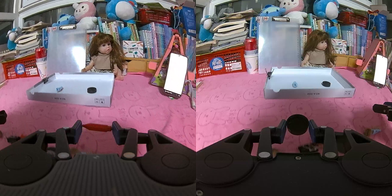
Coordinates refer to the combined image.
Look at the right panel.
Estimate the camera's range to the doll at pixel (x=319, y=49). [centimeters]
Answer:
53.6 cm
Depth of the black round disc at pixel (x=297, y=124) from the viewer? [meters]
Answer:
0.145 m
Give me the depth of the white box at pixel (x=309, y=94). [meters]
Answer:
0.337 m
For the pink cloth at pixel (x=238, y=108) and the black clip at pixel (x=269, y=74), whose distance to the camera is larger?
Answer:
the black clip
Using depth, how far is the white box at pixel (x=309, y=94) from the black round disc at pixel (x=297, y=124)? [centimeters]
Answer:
20.2 cm
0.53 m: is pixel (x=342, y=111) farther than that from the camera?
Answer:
no
